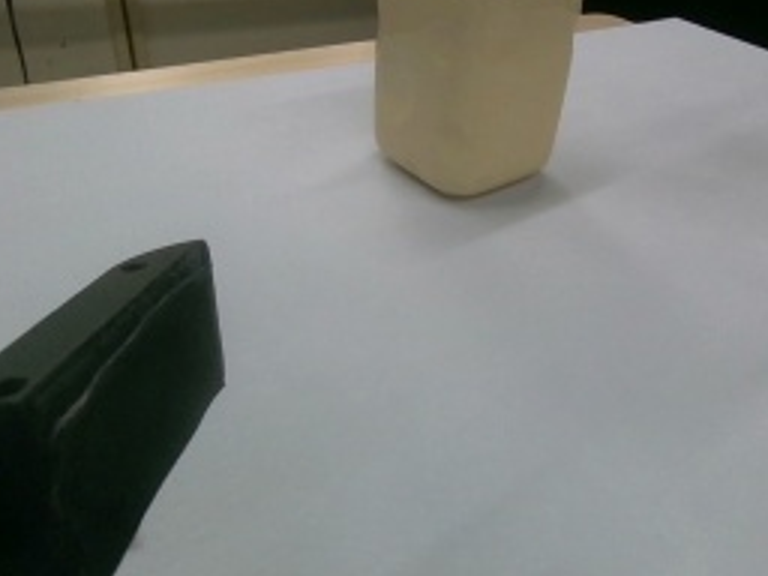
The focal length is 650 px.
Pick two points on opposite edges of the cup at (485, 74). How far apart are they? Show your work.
Physical size ≈ 9.9 cm
Edges: (375, 59), (565, 86)
Size in the image = √((565 - 375)² + (86 - 59)²) = 192 px
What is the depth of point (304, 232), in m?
0.308
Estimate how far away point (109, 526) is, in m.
0.065
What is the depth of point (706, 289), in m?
0.301
